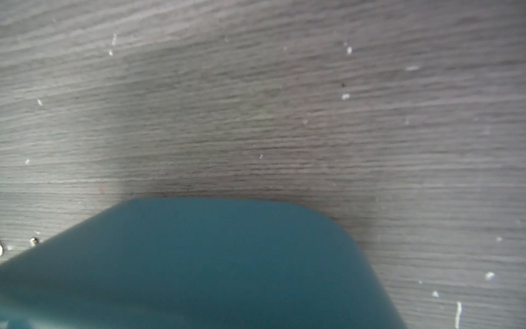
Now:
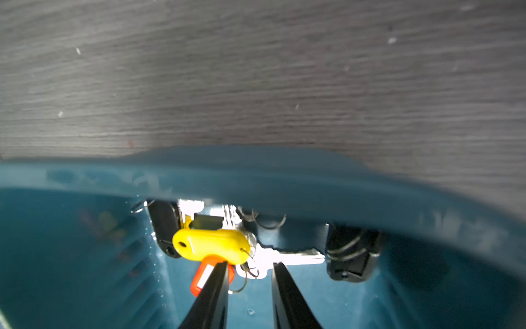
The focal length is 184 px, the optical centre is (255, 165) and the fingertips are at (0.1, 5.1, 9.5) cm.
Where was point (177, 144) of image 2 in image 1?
[147, 191]
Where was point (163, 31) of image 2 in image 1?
[123, 85]
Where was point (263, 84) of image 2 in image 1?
[226, 135]
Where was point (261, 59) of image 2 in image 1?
[222, 112]
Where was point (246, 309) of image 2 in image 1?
out of view
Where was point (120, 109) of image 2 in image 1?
[87, 158]
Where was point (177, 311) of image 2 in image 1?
out of view
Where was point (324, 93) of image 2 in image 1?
[286, 144]
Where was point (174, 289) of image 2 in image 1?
out of view
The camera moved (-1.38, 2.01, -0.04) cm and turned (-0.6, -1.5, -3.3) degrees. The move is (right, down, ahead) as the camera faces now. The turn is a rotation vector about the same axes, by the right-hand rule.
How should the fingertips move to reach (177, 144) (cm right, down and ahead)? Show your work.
In image 1: (147, 191)
Lens distortion: small, but non-square pixels can throw off triangulation
Depth ≈ 10.6 cm
Right of the camera = (x - centre x) * depth / focal length = (177 - 255) * 10.6 / 184 = -4.5 cm
Down from the camera = (y - centre y) * depth / focal length = (144 - 165) * 10.6 / 184 = -1.2 cm
Offset = (right, down, depth) - fingertips = (-4.5, -1.2, 10.6) - (0.1, 5.1, 9.5) = (-4.6, -6.3, 1.1) cm
Between the fingers? no
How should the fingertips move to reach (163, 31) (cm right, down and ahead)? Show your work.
In image 1: (123, 85)
Lens distortion: small, but non-square pixels can throw off triangulation
Depth ≈ 8.8 cm
Right of the camera ≈ -4.4 cm
Down from the camera ≈ -6.0 cm
Offset = (right, down, depth) - fingertips = (-4.4, -6.0, 8.8) - (0.1, 5.1, 9.5) = (-4.5, -11.1, -0.7) cm
Between the fingers? no
